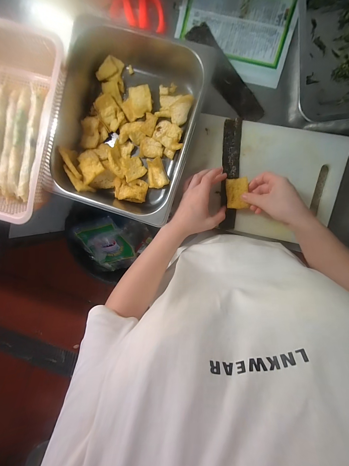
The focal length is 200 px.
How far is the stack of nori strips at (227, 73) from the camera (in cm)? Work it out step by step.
Endpoints: (191, 27), (254, 121)
Real size ~ 22.2 cm
Size in pixels = sqrt((254 - 191)**2 + (121 - 27)**2) = 113 px
Depth = focal length * real size / size in pixels = 200 * 22.2 / 113 = 39.3 cm
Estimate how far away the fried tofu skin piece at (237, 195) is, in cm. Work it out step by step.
Endpoints: (237, 178), (237, 209)
Real size ~ 6.1 cm
Size in pixels = 209 - 178 = 31 px
Depth = focal length * real size / size in pixels = 200 * 6.1 / 31 = 39.4 cm
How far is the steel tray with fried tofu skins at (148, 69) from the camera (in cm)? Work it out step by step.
Endpoints: (147, 33), (99, 207)
Real size ~ 35.5 cm
Size in pixels = sqrt((147 - 99)**2 + (207 - 33)**2) = 180 px
Depth = focal length * real size / size in pixels = 200 * 35.5 / 180 = 39.4 cm
